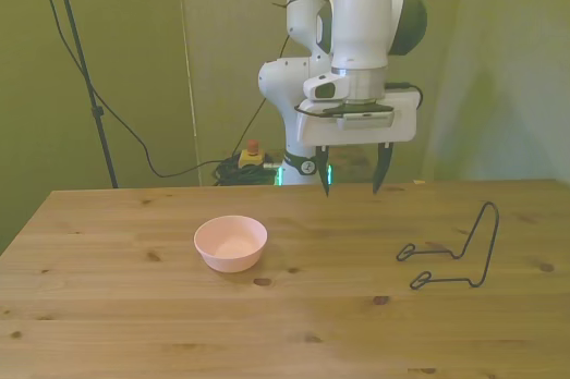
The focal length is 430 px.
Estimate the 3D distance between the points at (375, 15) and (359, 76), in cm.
8.3
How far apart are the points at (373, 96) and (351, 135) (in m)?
0.074
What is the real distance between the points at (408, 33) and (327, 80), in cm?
16.1
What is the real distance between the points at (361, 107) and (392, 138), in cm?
8.3
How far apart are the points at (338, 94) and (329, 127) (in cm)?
6.0
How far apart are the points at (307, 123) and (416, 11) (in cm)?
24.5
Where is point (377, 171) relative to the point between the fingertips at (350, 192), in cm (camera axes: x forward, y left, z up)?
-3.0, -3.9, 3.4
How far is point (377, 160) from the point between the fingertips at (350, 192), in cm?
7.3
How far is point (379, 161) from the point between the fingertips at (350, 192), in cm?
7.5
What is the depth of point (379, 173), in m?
0.743
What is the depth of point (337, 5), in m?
0.631
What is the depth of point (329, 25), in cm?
67.1
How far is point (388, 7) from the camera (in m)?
0.609
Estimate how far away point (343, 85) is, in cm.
65.3
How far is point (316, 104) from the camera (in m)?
0.677
